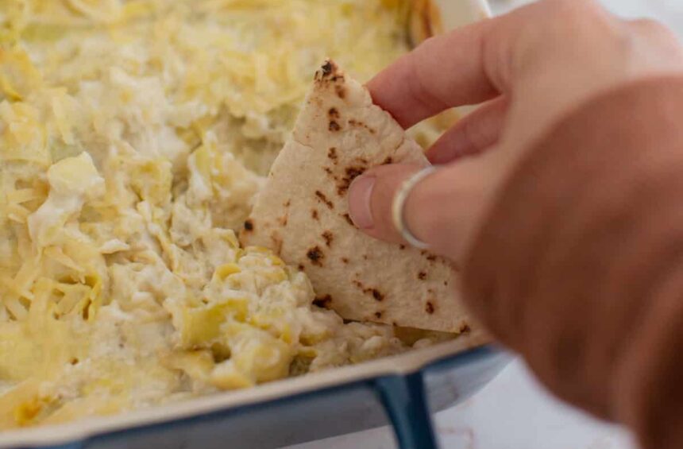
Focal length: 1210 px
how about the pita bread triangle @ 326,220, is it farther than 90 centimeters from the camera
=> no
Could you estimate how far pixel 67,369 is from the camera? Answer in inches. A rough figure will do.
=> roughly 15 inches
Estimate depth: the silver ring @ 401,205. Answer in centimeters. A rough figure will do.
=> roughly 35 centimeters
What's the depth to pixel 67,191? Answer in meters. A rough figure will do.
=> roughly 0.42 meters
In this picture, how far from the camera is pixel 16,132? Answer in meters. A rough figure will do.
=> roughly 0.43 meters
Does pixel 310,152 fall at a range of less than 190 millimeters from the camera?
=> no
